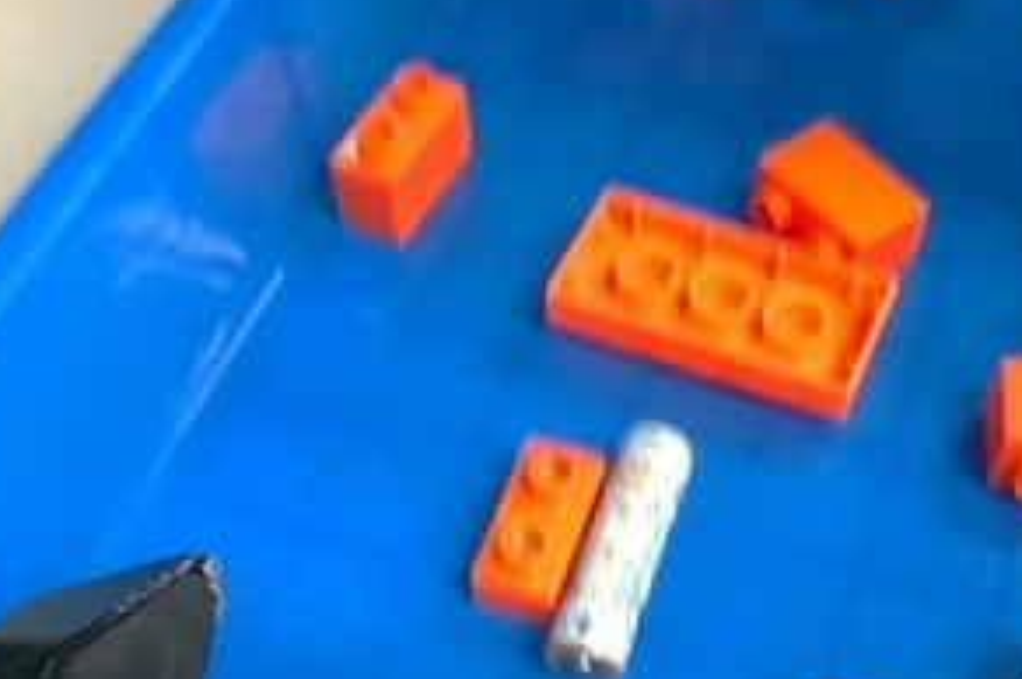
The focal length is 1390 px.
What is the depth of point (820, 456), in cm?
24.3
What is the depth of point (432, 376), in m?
0.253
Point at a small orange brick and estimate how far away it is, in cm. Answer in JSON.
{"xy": [544, 526], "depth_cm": 22.5}
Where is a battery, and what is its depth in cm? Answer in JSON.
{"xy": [617, 547], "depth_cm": 22.3}
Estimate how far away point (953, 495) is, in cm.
23.8
